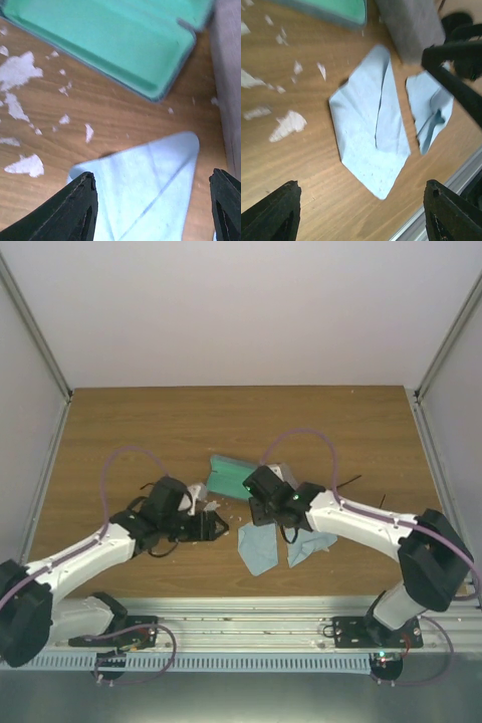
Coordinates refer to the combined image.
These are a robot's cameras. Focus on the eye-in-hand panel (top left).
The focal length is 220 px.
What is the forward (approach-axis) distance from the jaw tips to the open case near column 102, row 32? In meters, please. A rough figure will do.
0.12 meters.
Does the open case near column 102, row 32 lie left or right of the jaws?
Left.
